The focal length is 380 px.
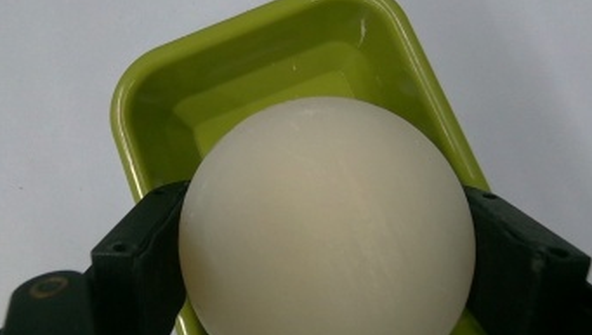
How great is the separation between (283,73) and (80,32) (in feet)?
0.30

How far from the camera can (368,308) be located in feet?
0.21

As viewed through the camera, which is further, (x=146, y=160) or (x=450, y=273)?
(x=146, y=160)

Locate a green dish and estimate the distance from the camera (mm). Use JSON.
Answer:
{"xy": [141, 132], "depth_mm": 110}

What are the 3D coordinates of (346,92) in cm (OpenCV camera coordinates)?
(1.7, -2.6, 13.3)

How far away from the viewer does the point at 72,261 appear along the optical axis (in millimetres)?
136

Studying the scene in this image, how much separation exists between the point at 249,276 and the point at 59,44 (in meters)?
0.14

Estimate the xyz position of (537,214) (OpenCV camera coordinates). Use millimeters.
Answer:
(84, 16, 133)

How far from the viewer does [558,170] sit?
13.5 cm

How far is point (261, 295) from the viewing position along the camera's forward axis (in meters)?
0.07

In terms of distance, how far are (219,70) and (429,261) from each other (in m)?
0.09

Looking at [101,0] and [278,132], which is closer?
[278,132]

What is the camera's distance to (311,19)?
11.6 cm

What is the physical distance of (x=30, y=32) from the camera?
6.04 inches

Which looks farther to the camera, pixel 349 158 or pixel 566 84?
pixel 566 84

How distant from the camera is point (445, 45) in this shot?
0.14 metres

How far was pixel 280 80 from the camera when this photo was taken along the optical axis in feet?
0.43
